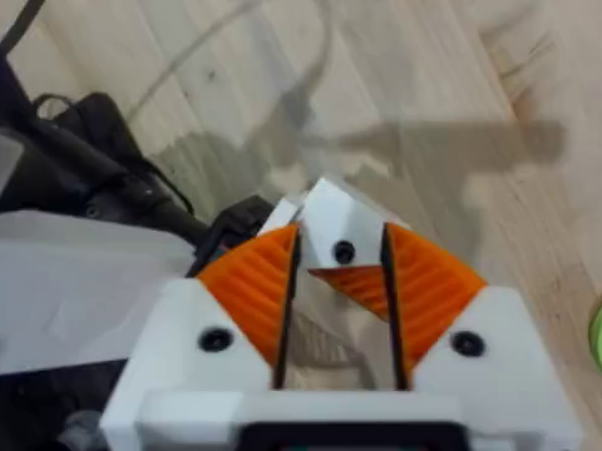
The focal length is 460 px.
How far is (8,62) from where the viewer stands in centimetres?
43.1

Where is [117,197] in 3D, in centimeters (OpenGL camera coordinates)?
(-9.1, 1.4, -23.4)

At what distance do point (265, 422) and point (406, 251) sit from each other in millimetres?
83

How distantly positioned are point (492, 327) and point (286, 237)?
0.259ft

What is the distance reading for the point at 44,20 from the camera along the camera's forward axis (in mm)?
418

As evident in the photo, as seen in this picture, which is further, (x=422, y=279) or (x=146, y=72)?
(x=146, y=72)

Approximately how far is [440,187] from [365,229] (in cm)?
18.7

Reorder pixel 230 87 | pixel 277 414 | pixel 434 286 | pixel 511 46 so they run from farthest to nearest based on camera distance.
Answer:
pixel 230 87, pixel 511 46, pixel 434 286, pixel 277 414

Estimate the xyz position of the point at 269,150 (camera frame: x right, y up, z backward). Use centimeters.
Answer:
(-2.7, 6.3, -38.9)

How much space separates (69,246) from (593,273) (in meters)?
0.359

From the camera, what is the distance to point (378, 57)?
357 mm

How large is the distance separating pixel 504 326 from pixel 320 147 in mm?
275

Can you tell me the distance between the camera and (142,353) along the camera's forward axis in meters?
0.121

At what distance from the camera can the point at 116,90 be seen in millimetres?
413

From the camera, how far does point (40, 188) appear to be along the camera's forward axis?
7.81 inches

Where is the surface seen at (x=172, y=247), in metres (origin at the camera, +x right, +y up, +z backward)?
(-0.056, -0.010, -0.206)

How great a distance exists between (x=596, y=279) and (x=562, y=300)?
1.16 inches

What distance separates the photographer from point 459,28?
340 millimetres

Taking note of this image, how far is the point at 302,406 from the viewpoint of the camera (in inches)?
4.05

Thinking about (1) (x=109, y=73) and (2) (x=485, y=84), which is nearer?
(2) (x=485, y=84)

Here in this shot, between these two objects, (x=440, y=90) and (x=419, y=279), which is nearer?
(x=419, y=279)

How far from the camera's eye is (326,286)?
1.296ft

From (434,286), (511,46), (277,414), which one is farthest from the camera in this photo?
(511,46)
